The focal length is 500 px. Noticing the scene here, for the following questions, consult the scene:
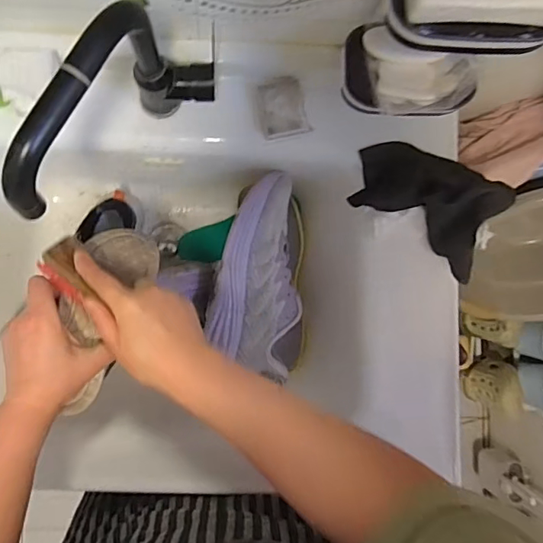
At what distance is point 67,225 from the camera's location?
2.271 feet

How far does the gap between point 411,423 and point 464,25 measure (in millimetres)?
416

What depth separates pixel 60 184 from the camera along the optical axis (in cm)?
66.0

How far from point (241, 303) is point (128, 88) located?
286mm

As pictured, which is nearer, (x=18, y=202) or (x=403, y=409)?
(x=18, y=202)

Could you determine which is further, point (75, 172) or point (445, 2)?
point (75, 172)

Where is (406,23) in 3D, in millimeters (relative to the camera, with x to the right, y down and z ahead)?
(97, -180, 358)

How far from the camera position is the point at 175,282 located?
2.026ft

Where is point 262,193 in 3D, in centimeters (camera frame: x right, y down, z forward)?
(-1.1, -9.5, 60.0)

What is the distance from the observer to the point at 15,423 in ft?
1.353

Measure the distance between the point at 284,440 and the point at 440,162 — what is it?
37.6cm

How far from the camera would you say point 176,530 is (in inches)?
18.52

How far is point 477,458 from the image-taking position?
4.681 feet

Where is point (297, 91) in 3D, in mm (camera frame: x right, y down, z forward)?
(31, -214, 583)

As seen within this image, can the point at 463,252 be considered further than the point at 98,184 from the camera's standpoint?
No

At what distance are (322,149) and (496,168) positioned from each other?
0.275 meters

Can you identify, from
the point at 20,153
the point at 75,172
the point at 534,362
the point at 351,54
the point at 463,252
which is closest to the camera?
the point at 20,153

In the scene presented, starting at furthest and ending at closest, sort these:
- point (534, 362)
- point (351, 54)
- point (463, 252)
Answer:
point (534, 362), point (463, 252), point (351, 54)

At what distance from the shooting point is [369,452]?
0.391 m

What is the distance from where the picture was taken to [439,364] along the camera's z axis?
1.940 feet

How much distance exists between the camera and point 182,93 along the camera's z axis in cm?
52.4

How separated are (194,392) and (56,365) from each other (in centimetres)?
13.0

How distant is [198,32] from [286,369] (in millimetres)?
418
